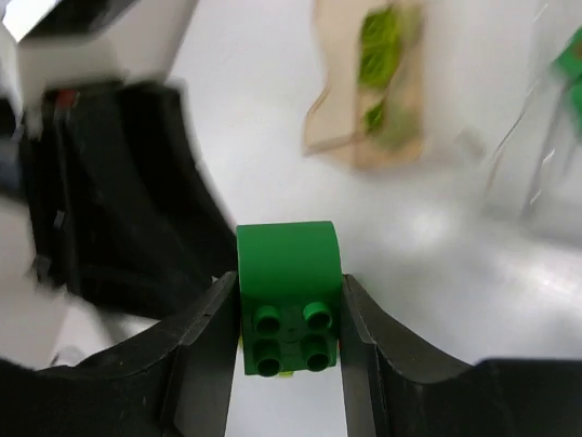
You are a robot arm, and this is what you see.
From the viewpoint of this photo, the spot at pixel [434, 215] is 33.1 cm away.
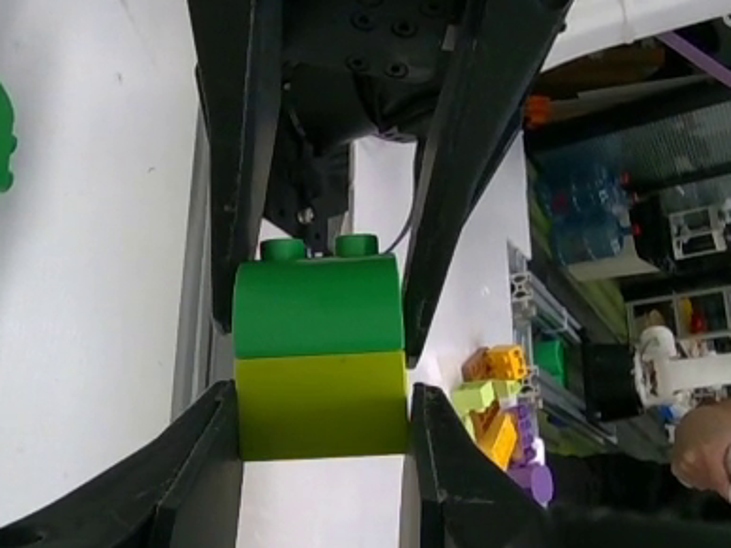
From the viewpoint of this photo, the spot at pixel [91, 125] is 36.9 cm away.
